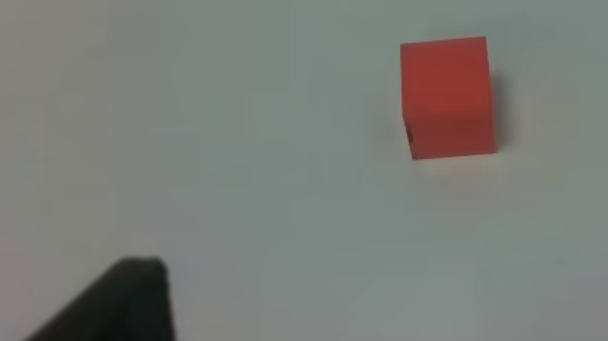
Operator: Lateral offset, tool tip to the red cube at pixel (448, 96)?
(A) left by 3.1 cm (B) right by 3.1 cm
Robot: B
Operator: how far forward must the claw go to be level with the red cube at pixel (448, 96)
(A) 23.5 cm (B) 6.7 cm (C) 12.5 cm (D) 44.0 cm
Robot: A
